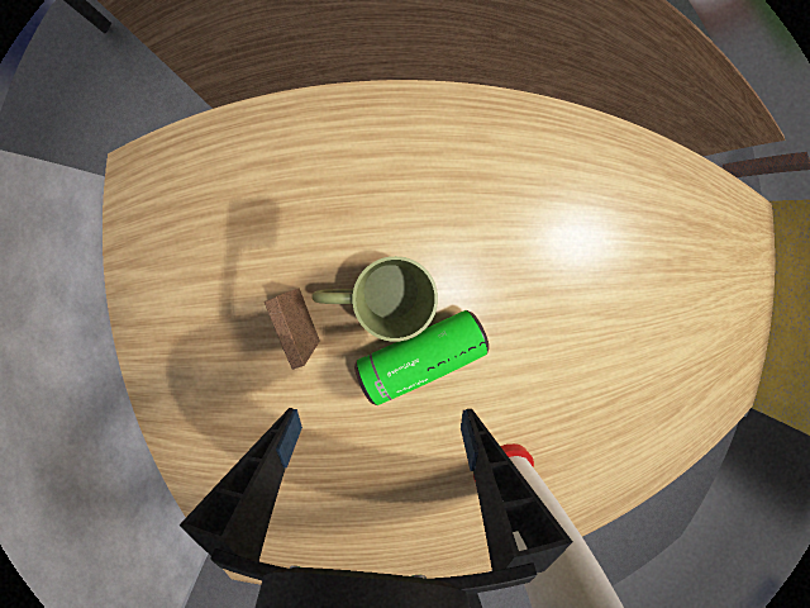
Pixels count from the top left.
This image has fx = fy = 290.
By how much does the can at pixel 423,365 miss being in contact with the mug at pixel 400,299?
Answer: 1.3 cm
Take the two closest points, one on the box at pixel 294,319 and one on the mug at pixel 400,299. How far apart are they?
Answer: 1.9 cm
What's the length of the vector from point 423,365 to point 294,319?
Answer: 12.7 cm
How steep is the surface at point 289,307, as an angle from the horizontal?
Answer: 90 deg
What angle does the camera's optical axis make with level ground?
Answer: 80 deg
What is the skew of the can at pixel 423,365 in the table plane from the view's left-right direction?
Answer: 24 deg
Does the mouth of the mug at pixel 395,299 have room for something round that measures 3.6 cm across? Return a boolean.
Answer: true
